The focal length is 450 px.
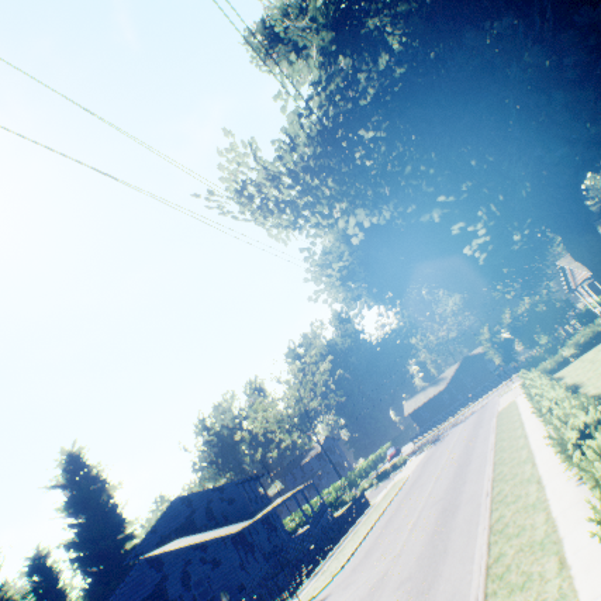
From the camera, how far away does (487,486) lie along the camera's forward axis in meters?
17.8

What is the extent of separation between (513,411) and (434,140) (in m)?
25.6

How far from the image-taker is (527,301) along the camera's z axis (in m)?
48.2

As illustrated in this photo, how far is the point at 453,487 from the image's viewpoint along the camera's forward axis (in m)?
21.9

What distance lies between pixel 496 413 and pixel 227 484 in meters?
25.5

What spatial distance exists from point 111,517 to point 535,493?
59710 mm

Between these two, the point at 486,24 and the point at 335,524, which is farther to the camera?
the point at 335,524

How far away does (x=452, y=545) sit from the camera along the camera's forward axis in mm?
14247

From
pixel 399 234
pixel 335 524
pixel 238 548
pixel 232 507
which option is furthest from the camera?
pixel 232 507

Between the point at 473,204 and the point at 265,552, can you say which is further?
the point at 265,552

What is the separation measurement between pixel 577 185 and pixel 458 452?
76.3 ft

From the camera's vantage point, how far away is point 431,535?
16.9 m

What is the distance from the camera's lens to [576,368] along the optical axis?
3015cm

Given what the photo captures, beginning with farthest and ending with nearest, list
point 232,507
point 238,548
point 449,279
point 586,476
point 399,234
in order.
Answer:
1. point 232,507
2. point 238,548
3. point 399,234
4. point 449,279
5. point 586,476

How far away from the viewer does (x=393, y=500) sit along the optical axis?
31915 mm

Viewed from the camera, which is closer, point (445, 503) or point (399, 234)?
point (399, 234)

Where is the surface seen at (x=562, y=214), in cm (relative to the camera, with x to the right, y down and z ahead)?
(784, -257, 1267)

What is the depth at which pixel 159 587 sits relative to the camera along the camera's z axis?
109 ft

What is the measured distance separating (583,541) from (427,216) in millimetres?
10737

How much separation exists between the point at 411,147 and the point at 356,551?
2101cm

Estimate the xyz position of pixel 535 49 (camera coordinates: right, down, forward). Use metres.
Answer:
(5.07, -5.39, 8.98)

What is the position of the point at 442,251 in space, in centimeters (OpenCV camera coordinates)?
(532, -185, 1617)

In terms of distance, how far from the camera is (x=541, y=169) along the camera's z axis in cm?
1387
